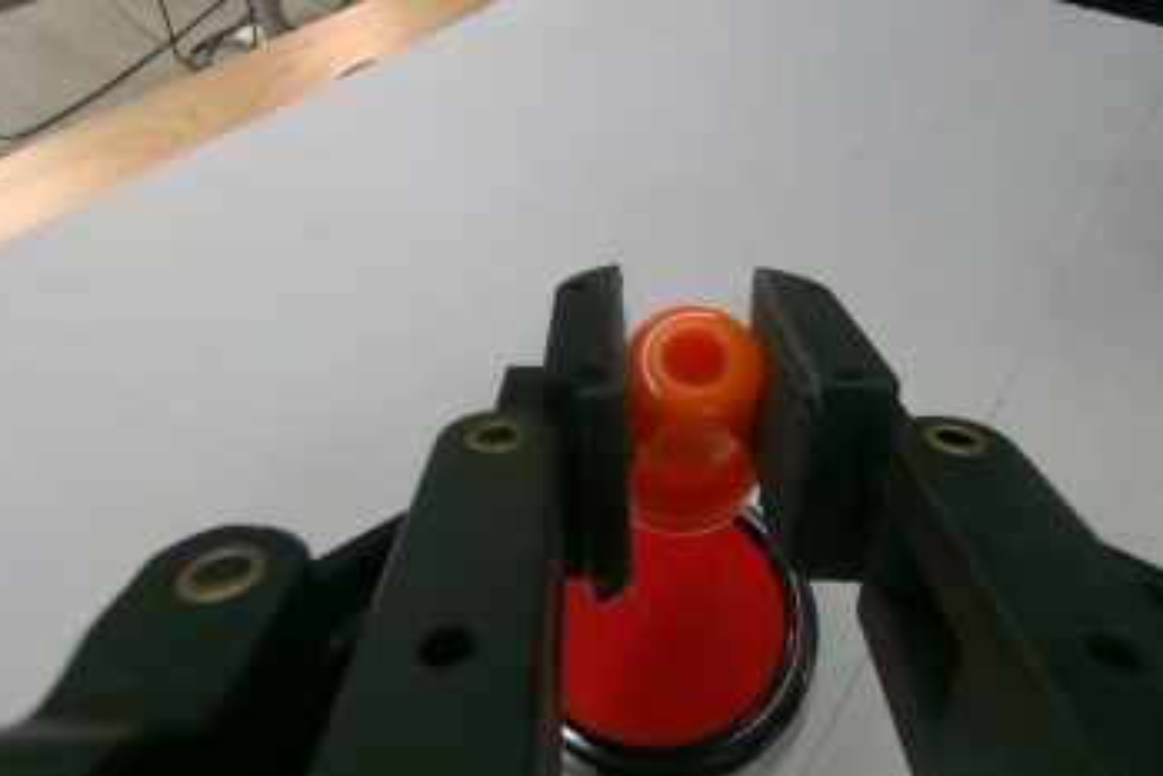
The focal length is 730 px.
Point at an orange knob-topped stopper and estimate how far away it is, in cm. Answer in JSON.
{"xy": [691, 354], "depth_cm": 9.9}
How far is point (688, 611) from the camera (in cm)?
15.3
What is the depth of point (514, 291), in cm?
23.1
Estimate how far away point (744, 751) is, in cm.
13.6
